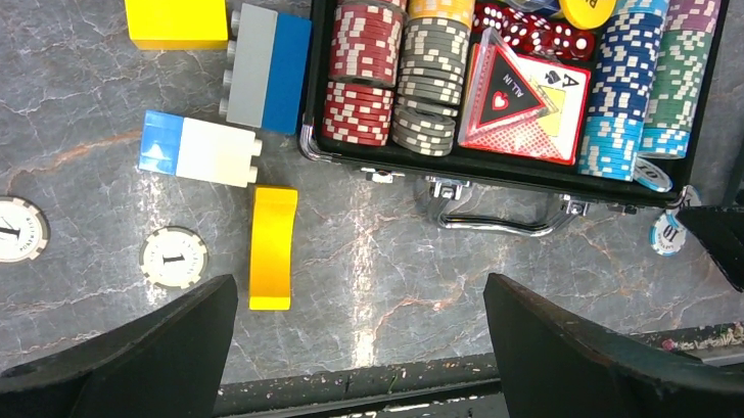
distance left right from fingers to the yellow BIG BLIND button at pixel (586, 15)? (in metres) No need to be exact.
Right 0.15 metres
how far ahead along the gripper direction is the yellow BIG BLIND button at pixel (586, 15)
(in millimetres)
Around 211 millimetres
